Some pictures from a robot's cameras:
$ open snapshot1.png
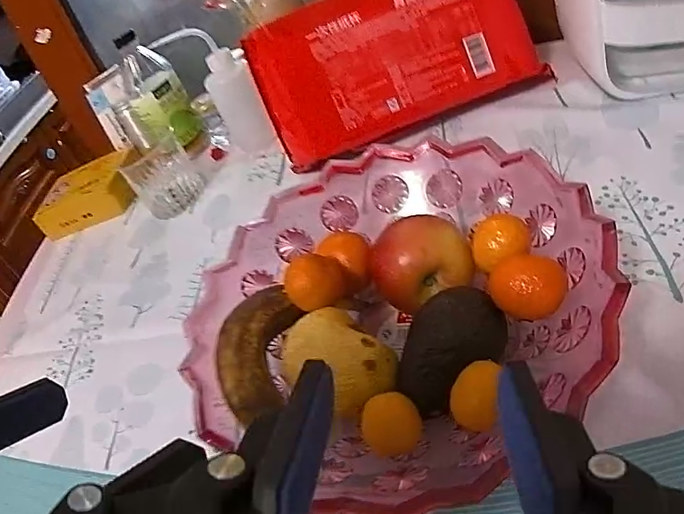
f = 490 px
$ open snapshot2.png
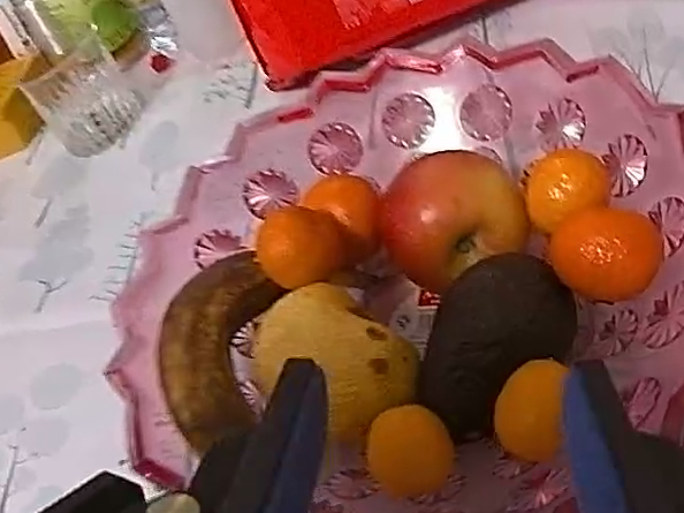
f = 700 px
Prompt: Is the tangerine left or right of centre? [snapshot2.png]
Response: right

